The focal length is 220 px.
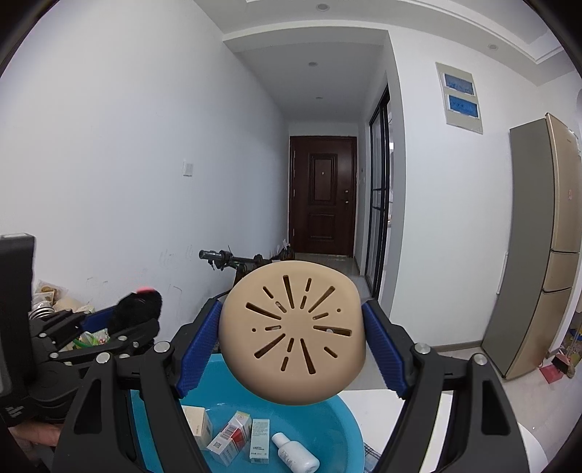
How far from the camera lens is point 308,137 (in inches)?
146.03

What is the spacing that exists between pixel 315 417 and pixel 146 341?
26.0 centimetres

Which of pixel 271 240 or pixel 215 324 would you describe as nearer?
pixel 215 324

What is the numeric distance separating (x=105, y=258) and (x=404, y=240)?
1531 millimetres

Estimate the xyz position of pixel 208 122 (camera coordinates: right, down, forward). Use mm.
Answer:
(-534, -803, 1266)

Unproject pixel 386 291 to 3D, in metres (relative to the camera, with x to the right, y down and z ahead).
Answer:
(0.718, 0.349, 1.510)

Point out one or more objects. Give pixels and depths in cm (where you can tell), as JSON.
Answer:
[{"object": "beige round slotted cover", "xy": [295, 335], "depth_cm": 9.9}, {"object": "fridge", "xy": [538, 247]}, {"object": "hair tie", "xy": [136, 313]}, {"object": "white bottle", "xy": [295, 455]}]

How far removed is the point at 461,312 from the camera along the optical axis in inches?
48.38

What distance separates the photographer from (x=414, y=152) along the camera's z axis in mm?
1117

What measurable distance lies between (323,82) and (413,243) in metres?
2.074

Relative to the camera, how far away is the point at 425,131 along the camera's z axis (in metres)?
1.066

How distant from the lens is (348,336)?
0.098m

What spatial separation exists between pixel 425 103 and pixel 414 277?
44.56 inches

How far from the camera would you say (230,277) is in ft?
6.006

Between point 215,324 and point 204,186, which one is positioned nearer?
point 215,324

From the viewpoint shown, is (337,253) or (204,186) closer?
(204,186)

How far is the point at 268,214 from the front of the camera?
2.828 m

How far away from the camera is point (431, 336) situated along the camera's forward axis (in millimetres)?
1321
